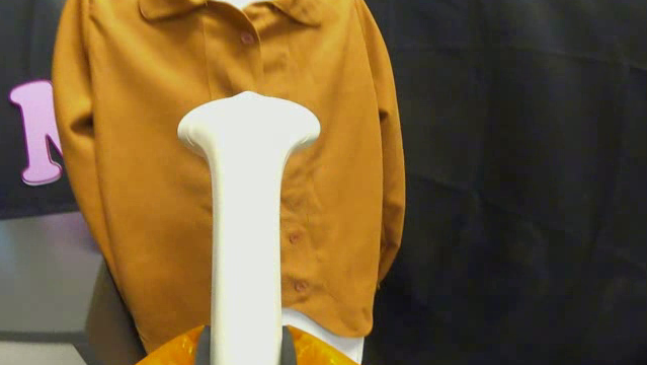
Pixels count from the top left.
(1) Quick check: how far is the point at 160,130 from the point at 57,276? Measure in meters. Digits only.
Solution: 0.222
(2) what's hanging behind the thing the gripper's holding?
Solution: An orange-brown collared shirt is right behind it.
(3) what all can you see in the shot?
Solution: An orange-brown button-up shirt, a white T-shaped tool that looks like a steamer, orange gripper fingers, a pink letter, a black cloth backdrop and some grey surfaces at the left.
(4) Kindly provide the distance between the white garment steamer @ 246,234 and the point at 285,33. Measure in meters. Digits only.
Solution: 0.334
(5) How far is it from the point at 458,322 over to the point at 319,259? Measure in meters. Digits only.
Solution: 0.574
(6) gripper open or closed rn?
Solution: Closed around something white
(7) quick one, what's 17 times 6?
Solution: 17 times 6 is 102.
